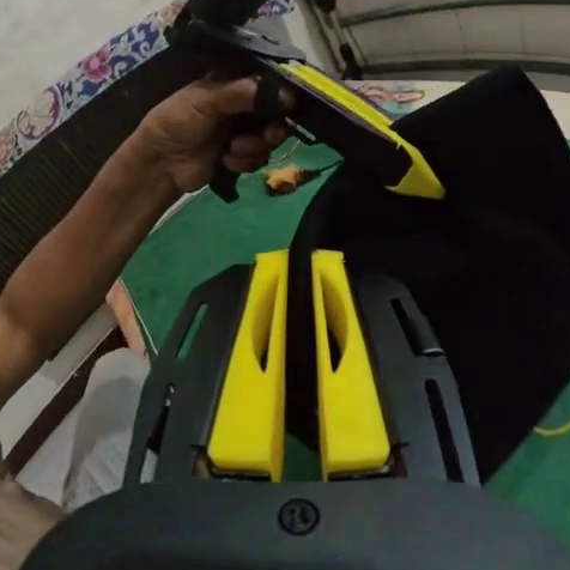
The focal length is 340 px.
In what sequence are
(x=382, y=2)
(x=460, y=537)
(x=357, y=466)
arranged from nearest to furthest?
(x=460, y=537), (x=357, y=466), (x=382, y=2)

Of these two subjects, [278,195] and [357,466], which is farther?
[278,195]

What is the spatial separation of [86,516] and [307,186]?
0.804 m

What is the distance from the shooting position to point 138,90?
1.011 metres

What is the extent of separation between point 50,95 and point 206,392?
128.1 cm

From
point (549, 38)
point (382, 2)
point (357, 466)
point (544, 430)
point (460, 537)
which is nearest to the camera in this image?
point (460, 537)

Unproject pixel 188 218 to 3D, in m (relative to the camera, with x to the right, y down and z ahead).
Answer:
(-0.293, -0.197, 0.981)

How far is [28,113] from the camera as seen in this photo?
0.845m

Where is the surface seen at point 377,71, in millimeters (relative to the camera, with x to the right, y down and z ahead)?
(418, -980, 1316)

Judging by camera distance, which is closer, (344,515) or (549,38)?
(344,515)

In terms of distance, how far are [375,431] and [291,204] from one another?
0.750 meters

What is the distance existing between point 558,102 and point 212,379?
3.062ft

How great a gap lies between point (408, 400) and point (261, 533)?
0.136 feet

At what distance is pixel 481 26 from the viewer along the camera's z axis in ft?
2.818

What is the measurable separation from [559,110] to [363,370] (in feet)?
2.821

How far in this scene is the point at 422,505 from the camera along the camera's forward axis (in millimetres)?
46

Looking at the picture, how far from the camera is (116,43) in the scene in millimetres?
898

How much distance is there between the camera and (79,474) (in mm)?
522

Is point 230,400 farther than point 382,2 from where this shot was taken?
No

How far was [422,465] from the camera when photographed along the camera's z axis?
0.189ft

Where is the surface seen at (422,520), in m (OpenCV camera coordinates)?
(0.021, 0.038, 0.044)

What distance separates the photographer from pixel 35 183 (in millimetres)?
954

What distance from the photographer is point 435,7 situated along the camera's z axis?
0.919m
